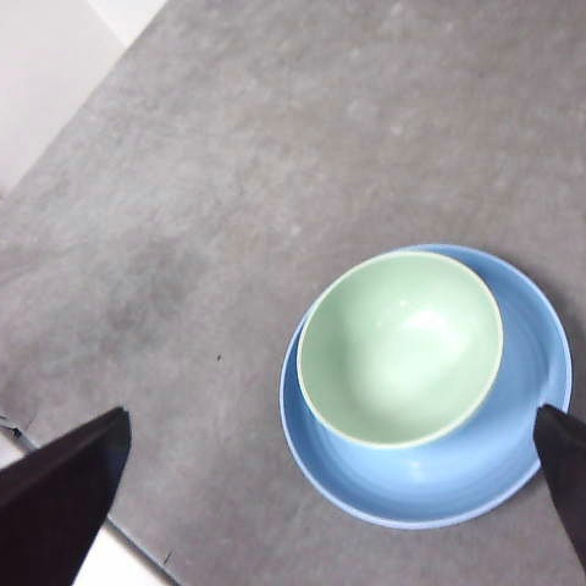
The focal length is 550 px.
Q1. Relative to the gripper, is the green bowl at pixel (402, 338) on the left? Yes or no?
A1. no

Q2. Align with the blue plate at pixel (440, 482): left or right?
A2. right

Q3. how far ahead of the gripper tips is the blue plate along its axis
Give it in millimetres. Digits only.
A3. 177

Q4. how far is the green bowl in front of gripper along the direction its pointing
Give it in millimetres. Digits only.
A4. 263

